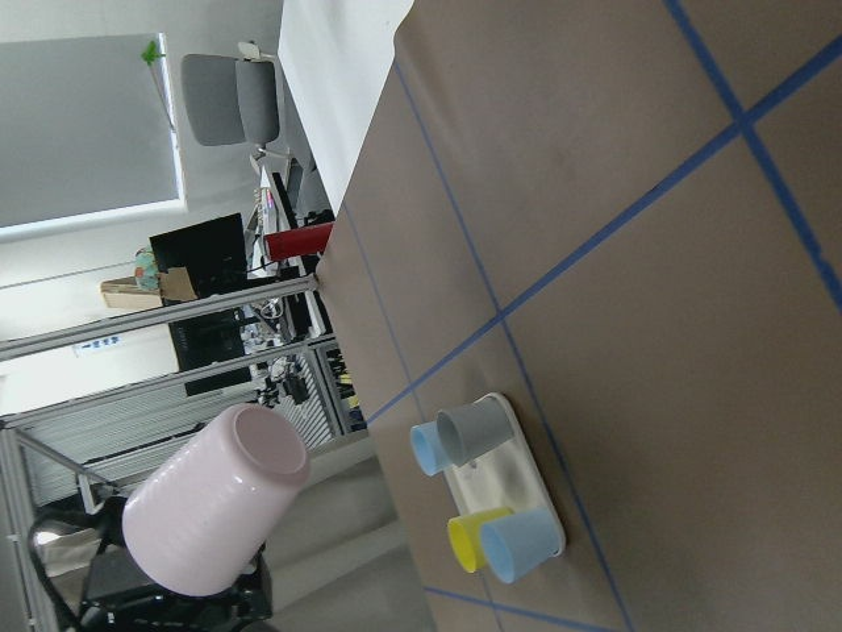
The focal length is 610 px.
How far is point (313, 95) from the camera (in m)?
1.54
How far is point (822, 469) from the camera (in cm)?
41.9
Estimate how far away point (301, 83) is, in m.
1.60
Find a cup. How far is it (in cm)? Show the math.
Pixel: (519, 540)
Endpoints: (486, 558), (557, 526)
Span in pixels = √((557 - 486)² + (558 - 526)²) = 78 px
Real span ≈ 10.3 cm
Distance = focal length · real span / span in pixels = 610 · 10.3 / 78 = 80.6 cm
